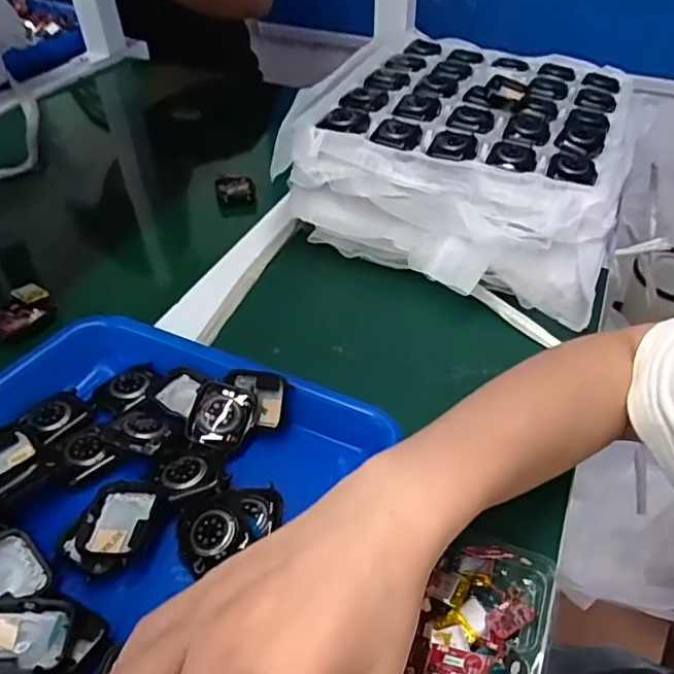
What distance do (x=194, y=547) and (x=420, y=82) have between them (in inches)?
18.16

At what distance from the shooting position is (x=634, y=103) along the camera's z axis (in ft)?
1.779

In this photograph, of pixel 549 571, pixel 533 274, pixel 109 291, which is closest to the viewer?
pixel 549 571

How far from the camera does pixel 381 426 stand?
35.2 centimetres

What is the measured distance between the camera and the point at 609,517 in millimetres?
786

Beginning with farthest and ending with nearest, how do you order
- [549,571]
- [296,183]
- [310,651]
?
1. [296,183]
2. [549,571]
3. [310,651]

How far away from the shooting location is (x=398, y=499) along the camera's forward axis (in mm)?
235

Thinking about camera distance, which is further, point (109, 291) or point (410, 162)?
point (109, 291)

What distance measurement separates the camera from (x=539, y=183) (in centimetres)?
45.6

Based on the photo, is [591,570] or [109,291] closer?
[591,570]

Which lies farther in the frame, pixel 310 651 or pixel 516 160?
pixel 516 160

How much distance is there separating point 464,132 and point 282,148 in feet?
0.496

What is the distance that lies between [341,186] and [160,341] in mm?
202

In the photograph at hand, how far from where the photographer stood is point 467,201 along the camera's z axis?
478mm

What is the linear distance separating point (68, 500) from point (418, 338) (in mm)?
267

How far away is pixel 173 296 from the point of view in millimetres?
1292

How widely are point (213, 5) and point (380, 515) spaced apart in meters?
1.035

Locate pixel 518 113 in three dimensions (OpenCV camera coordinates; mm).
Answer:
(159, -188, 527)

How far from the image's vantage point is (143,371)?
1.351 feet

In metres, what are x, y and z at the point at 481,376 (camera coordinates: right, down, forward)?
(0.112, 0.032, 0.441)

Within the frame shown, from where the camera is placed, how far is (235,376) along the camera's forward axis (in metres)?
0.387

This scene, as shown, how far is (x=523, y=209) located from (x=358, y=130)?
0.159m

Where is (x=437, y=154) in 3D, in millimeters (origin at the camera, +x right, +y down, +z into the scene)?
(83, -142, 492)
